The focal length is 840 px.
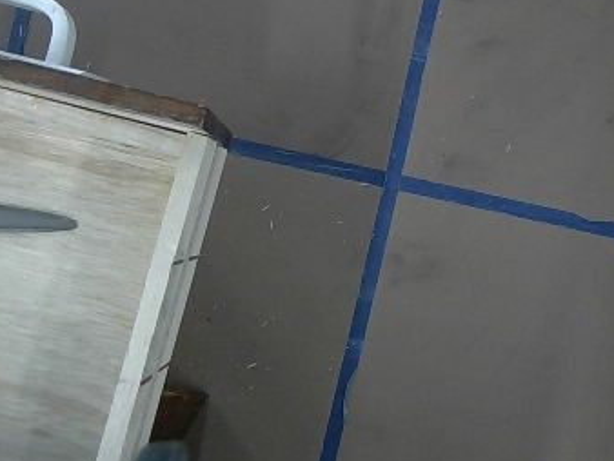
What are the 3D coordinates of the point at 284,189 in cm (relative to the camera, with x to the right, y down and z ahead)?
(-1.4, -2.5, 52.5)

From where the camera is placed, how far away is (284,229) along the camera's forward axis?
52.7cm

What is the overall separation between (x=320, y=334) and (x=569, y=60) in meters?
0.230

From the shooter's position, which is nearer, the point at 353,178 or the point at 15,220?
the point at 15,220

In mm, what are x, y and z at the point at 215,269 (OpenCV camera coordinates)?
(-56, 24, 533)

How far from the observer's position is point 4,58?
1.157 feet

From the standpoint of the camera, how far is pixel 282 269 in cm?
53.0

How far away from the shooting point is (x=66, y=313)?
0.415 meters

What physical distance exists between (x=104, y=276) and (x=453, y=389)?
233 millimetres

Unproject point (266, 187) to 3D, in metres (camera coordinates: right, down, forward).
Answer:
(-0.025, -0.027, 0.525)

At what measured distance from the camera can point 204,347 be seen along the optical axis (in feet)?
1.765

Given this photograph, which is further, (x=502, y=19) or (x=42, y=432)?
(x=502, y=19)

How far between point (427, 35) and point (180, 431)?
0.272 m

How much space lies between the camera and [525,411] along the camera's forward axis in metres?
0.529

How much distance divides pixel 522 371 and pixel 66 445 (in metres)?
0.270

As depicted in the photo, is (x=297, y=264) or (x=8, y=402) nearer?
(x=8, y=402)

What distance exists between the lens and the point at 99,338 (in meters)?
0.415

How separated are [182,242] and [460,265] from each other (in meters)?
0.210

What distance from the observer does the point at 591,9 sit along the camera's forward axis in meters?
0.501

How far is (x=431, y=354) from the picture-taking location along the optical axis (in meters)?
0.529

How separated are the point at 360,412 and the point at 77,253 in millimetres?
213
